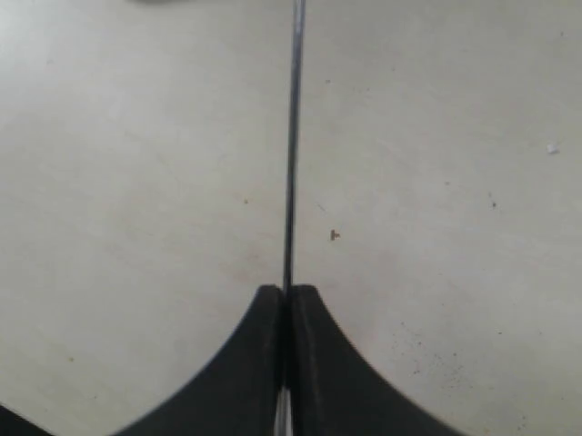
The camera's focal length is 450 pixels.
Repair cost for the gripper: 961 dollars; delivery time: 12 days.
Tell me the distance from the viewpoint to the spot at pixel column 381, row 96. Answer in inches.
8.2 inches
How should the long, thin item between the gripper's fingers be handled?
Gently, without bending it
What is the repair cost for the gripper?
The repair cost for the gripper is 961 dollars.
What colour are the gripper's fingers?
Black
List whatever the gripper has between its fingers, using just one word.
Rod
